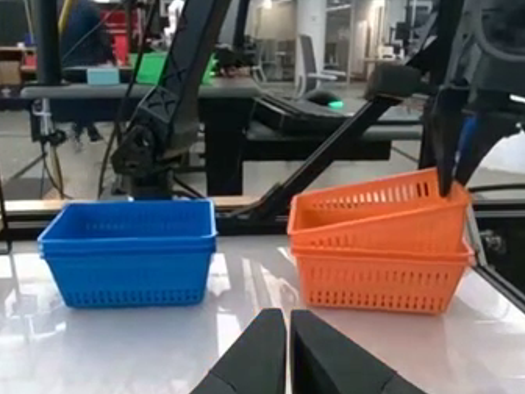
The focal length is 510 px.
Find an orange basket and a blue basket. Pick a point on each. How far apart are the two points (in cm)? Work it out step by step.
Orange basket: pixel (350, 279), depth: about 44.7 cm
Blue basket: pixel (128, 250), depth: about 42.4 cm
Offset in the image plane: about 19.2 cm
Depth offset = 44.7 - 42.4 = 2.3 cm
Straight-line distance = sqrt(offset in the image plane^2 + depth offset^2) = sqrt(19.2^2 + 2.3^2) = 19.3 cm
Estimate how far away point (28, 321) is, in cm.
43.6
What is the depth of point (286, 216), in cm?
63.5
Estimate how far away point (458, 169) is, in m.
0.438
